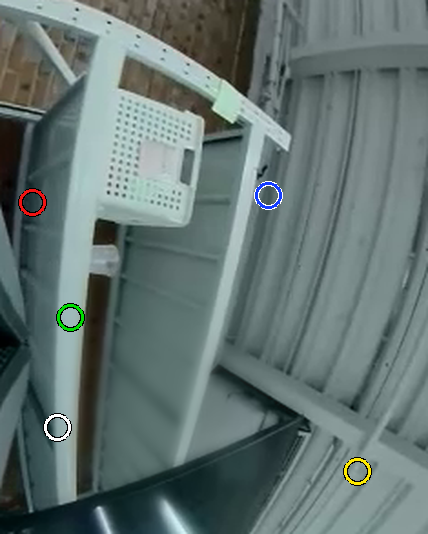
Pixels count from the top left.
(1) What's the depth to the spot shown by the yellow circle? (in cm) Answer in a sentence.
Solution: Its depth is about 125.6 centimetres.
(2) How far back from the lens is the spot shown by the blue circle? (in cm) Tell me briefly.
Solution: Maybe 192.3 centimetres.
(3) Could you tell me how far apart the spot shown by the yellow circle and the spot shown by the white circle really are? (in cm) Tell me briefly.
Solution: Roughly 167.0 centimetres.
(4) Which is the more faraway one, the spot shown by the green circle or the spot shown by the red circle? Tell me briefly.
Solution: The spot shown by the red circle, I'd say.
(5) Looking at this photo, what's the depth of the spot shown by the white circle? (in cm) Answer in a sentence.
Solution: It's roughly 43.8 centimetres from the lens.
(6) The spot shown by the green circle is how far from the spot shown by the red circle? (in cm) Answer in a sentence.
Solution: That's roughly 53.9 centimetres.
